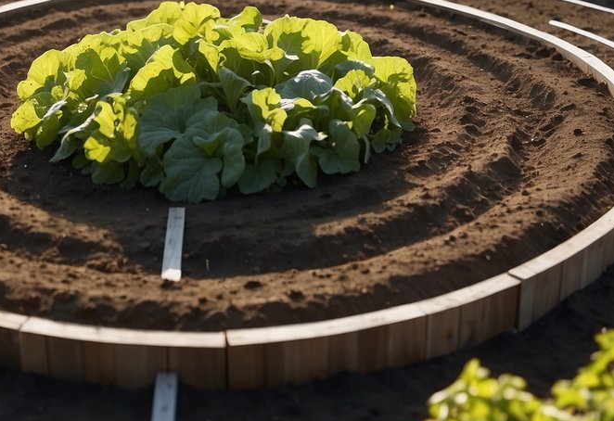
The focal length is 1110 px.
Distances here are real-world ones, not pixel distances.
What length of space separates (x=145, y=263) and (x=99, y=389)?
939mm

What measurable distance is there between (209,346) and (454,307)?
1.26 metres

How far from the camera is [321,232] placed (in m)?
6.33

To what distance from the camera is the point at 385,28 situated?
9517 millimetres

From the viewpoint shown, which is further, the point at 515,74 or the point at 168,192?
the point at 515,74

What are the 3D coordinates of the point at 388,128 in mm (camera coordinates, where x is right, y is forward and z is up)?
(539, 7401, 548)

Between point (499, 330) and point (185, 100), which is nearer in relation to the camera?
point (499, 330)

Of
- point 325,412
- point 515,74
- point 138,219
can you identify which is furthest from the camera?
point 515,74

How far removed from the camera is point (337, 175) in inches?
279

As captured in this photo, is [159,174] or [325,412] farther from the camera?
[159,174]

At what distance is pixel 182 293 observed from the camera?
576 cm

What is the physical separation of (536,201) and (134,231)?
2377 mm

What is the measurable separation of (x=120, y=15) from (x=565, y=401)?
6818 mm

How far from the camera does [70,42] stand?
920 centimetres

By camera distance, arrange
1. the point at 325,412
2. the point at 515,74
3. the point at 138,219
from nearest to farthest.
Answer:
1. the point at 325,412
2. the point at 138,219
3. the point at 515,74

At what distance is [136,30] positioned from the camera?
7624mm

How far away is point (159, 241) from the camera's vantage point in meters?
6.32

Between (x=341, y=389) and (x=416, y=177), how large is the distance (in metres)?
2.04

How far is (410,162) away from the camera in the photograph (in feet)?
23.8

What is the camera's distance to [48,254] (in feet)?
20.2

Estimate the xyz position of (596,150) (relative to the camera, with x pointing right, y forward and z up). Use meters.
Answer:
(1.87, 7.29, 0.39)

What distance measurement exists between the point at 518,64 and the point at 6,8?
4532 mm

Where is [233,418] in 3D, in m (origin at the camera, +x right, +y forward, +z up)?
(-0.35, 5.22, -0.97)
